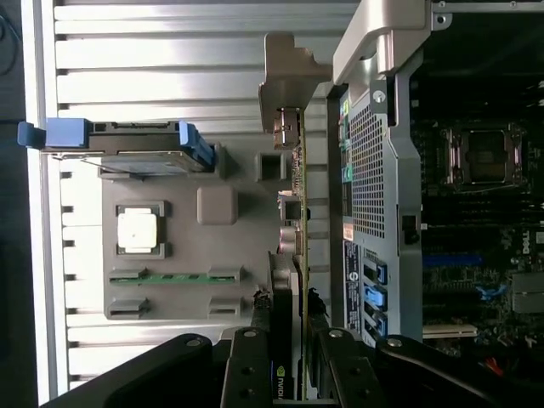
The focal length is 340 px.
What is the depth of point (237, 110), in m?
0.394
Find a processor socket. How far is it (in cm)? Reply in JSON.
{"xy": [484, 150], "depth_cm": 37.9}
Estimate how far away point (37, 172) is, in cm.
39.0
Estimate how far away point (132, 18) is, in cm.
39.2
